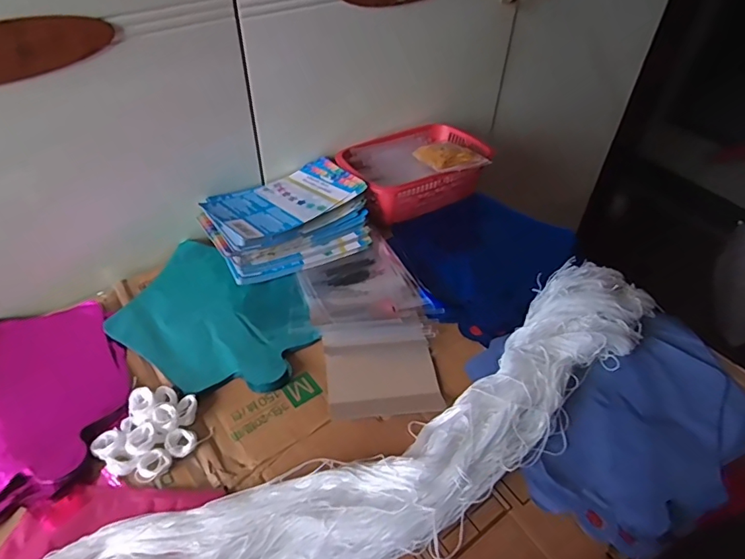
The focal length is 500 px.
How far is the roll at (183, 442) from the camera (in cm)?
45.8
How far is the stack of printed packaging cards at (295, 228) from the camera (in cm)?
66.1
